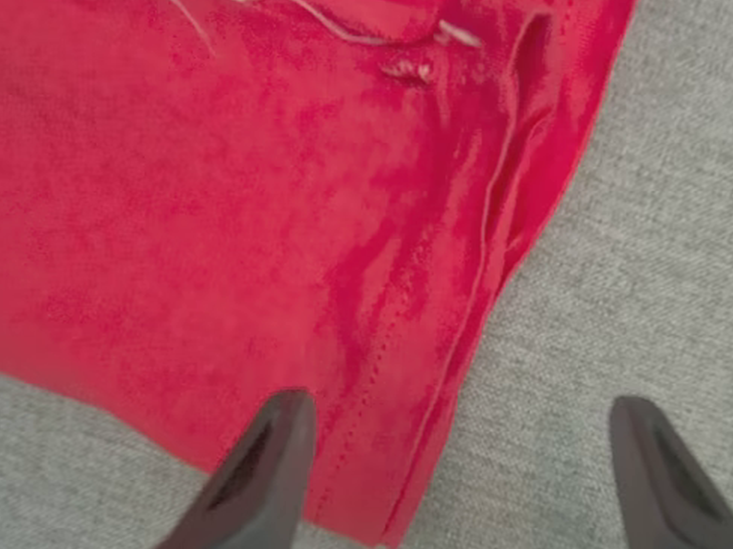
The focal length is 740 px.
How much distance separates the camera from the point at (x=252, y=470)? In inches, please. roughly 3.5 in
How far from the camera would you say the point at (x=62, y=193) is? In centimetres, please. roughly 16.0 cm
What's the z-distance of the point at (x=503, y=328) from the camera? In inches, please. roughly 5.9 in
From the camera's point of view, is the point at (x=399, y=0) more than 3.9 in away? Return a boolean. true
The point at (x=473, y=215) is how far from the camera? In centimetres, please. roughly 14.4 cm
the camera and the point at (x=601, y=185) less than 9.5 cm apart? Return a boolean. false
